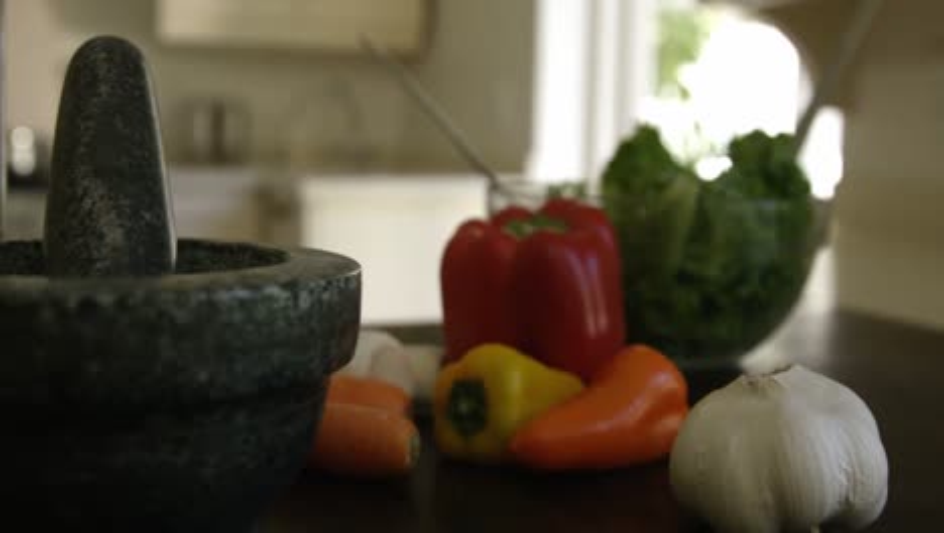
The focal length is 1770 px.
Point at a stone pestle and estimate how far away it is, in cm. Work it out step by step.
Location: (107, 170)
Edges: (105, 37), (109, 275)
Apparent span = sqrt((109 - 105)^2 + (275 - 37)^2) = 238 px
Physical span ≈ 9.0 cm
Depth = focal length * physical span / apparent span = 1770 * 9.0 / 238 = 66.9 cm
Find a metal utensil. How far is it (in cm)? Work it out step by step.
Location: (432, 112)
Edges: (366, 37), (501, 186)
Apparent span = sqrt((501 - 366)^2 + (186 - 37)^2) = 201 px
Physical span ≈ 12.4 cm
Depth = focal length * physical span / apparent span = 1770 * 12.4 / 201 = 109.2 cm
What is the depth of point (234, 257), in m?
0.725
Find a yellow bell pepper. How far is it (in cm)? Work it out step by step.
Location: (493, 400)
Edges: (434, 431), (559, 370)
Apparent span = sqrt((559 - 434)^2 + (431 - 370)^2) = 139 px
Physical span ≈ 6.4 cm
Depth = focal length * physical span / apparent span = 1770 * 6.4 / 139 = 81.5 cm
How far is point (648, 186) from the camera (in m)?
1.013
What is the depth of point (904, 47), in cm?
140.6
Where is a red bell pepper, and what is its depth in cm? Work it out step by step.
Location: (535, 285)
Edges: (440, 273), (622, 295)
Apparent span = sqrt((622 - 440)^2 + (295 - 273)^2) = 183 px
Physical span ≈ 9.6 cm
Depth = focal length * physical span / apparent span = 1770 * 9.6 / 183 = 92.9 cm
